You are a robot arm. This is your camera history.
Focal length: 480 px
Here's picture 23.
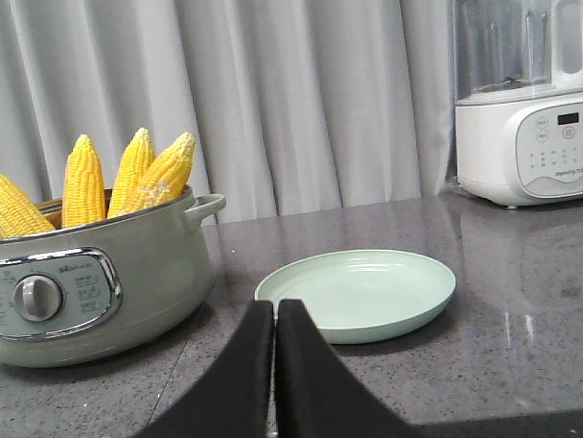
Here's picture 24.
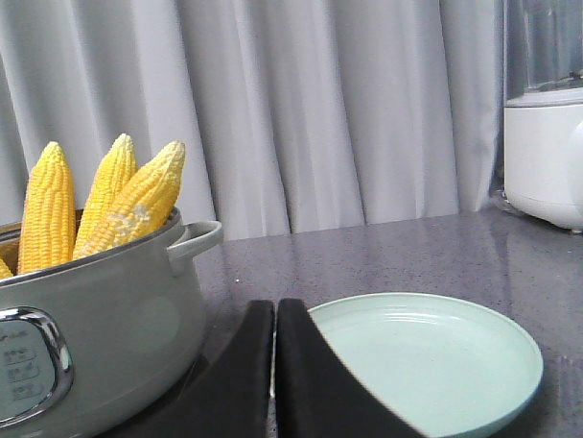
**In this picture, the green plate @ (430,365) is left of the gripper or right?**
right

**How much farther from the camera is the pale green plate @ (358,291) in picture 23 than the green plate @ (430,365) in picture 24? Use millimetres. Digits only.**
145

